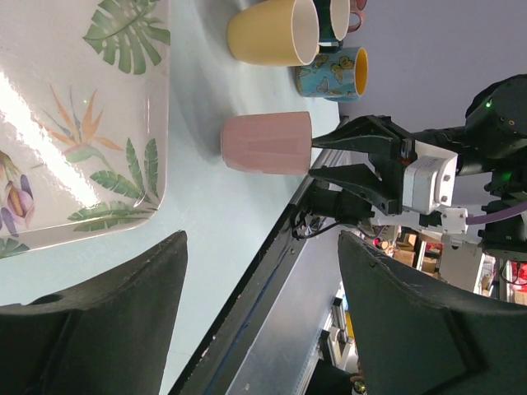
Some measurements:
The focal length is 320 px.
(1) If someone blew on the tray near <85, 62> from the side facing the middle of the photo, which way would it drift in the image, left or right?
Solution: left
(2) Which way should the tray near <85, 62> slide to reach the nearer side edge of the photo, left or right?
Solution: left
